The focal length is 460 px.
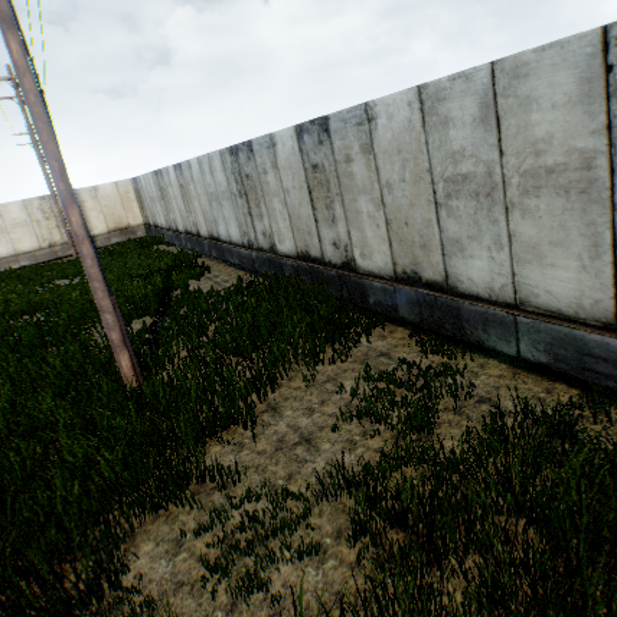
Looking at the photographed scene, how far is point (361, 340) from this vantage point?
7.95m

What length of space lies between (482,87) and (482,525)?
445 centimetres

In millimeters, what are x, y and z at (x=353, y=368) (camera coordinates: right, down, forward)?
(708, 881, 7087)

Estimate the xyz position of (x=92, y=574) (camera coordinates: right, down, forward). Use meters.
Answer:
(-1.94, 2.38, 4.53)

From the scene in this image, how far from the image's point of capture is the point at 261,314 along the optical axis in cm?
933

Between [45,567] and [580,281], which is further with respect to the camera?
[580,281]

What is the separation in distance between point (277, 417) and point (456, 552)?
119 inches

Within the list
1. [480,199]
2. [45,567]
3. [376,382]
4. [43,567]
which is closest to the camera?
[45,567]

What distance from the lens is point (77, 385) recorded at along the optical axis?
336 inches

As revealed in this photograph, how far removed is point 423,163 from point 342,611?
17.1 feet

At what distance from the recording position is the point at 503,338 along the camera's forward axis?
6024 mm

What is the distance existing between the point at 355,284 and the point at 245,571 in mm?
5777

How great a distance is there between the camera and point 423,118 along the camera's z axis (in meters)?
5.93

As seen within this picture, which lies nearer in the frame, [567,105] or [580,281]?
[567,105]

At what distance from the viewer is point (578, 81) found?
4048 millimetres

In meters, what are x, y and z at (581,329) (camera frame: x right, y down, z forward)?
(3.02, 0.22, 4.96)

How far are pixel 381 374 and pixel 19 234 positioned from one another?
89.5 feet

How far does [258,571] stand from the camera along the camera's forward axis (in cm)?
404

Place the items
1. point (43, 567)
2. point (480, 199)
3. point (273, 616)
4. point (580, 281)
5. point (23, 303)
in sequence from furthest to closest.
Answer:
point (23, 303) > point (480, 199) > point (580, 281) > point (43, 567) > point (273, 616)

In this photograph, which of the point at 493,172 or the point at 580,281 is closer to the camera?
the point at 580,281

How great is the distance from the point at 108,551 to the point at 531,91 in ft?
19.4

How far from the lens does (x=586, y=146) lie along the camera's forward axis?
13.8ft

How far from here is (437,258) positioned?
6.66 m
